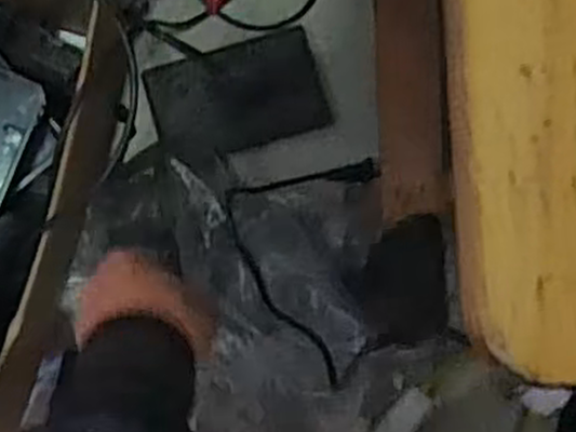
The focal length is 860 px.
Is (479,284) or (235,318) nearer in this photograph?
(479,284)

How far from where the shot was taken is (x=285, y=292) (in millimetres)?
645

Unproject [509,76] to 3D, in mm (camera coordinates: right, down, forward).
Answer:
(64, -41, 262)

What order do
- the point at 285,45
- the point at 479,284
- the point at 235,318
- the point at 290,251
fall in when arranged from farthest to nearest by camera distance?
the point at 285,45 → the point at 290,251 → the point at 235,318 → the point at 479,284

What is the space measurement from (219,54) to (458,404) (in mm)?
379

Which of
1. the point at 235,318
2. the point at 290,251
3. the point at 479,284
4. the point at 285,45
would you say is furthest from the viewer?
the point at 285,45

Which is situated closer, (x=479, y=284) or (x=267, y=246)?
(x=479, y=284)

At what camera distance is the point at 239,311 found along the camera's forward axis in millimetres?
621

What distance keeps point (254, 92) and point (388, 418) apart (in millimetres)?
315

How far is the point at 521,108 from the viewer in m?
0.263

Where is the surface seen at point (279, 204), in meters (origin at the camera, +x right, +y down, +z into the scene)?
(-0.008, -0.009, 0.723)

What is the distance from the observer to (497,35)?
0.856ft

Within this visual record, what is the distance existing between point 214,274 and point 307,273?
7.2cm

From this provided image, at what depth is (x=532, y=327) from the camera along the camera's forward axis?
259 mm

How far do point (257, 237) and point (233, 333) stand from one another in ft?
0.380

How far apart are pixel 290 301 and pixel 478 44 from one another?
39.7 centimetres

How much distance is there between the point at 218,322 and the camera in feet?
1.980

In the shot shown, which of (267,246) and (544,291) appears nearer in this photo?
(544,291)

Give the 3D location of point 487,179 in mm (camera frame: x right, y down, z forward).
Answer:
(58, -10, 260)

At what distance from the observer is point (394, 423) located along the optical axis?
0.732 metres

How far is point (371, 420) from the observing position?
721 mm

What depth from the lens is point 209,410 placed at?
1.947 feet

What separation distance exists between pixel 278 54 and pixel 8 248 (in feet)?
1.035
